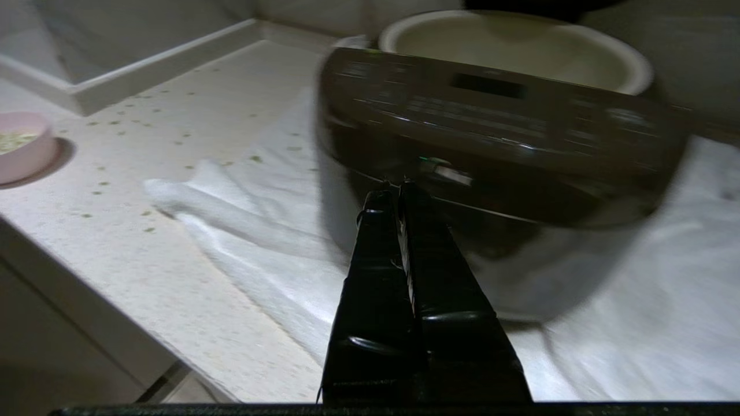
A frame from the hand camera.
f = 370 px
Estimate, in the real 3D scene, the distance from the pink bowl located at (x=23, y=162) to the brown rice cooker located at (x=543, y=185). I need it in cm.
59.8 cm

